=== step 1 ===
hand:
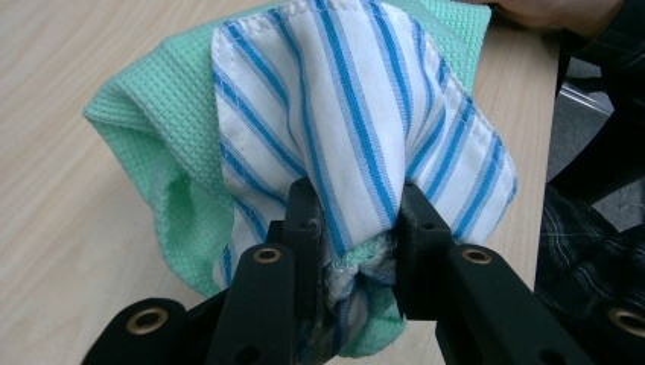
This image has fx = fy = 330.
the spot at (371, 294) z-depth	0.094 m
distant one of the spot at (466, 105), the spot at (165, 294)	The spot at (165, 294)
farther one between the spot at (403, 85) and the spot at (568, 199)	The spot at (568, 199)
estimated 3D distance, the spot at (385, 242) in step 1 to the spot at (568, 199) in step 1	0.389 m
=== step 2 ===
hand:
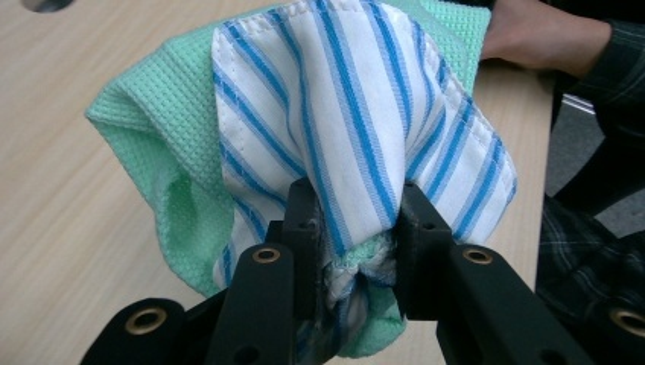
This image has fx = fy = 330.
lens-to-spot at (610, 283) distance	0.334 m
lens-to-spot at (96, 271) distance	0.229 m
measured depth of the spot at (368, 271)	0.088 m
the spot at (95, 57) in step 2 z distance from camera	0.304 m
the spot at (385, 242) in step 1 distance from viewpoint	0.088 m
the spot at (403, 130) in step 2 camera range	0.091 m
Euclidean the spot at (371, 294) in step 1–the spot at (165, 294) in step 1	0.132 m
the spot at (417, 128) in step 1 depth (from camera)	0.095 m
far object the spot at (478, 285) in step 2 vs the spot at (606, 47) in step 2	The spot at (606, 47) in step 2
